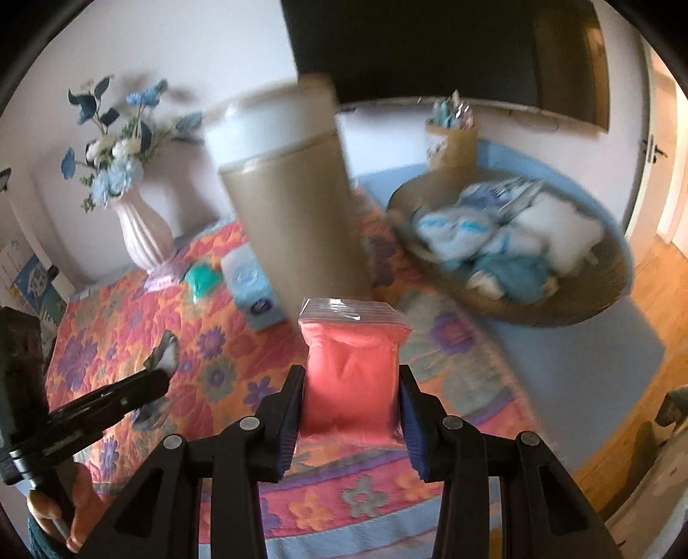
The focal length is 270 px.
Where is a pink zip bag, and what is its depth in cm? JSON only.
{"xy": [351, 366], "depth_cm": 10.7}
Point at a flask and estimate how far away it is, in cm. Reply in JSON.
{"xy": [293, 207], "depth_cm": 11.8}
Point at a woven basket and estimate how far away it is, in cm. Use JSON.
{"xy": [538, 310], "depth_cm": 16.5}
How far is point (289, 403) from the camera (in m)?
0.09
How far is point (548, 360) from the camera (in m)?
0.18
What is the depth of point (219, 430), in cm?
18.9
